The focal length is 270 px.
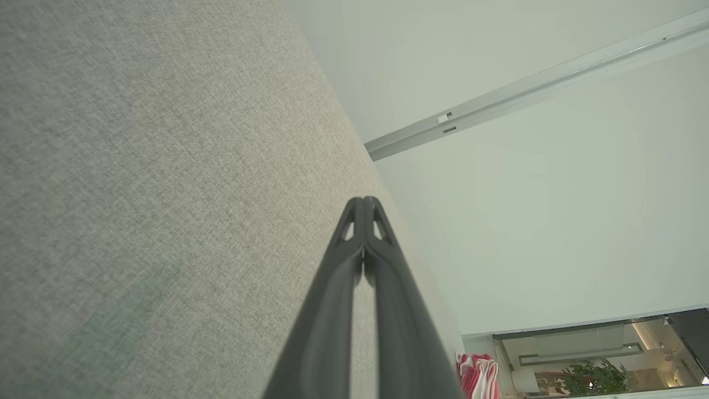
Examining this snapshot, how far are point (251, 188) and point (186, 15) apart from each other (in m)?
0.12

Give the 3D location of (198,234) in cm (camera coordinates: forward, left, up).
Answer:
(14.1, 8.3, -2.3)

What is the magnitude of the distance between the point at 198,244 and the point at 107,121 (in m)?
0.07

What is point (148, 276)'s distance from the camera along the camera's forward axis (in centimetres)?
11.7

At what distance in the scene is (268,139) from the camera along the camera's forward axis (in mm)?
211

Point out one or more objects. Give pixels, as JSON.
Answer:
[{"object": "green plant", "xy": [590, 379]}, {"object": "bright strip lamp", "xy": [640, 333]}]

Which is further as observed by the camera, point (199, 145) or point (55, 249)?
point (199, 145)

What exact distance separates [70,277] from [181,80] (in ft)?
0.38

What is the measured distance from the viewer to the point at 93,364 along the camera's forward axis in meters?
0.09

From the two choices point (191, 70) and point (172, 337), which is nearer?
point (172, 337)

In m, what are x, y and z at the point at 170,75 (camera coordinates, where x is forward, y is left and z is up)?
(0.151, 0.106, 0.067)

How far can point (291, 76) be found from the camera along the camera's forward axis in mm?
276

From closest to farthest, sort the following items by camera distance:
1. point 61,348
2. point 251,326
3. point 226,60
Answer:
point 61,348 < point 251,326 < point 226,60

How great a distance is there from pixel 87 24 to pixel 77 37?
0.01 m

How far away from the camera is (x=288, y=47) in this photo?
0.957ft

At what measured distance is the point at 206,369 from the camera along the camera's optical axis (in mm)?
128

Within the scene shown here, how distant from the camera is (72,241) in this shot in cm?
9.8

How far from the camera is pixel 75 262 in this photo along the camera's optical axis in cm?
9.7
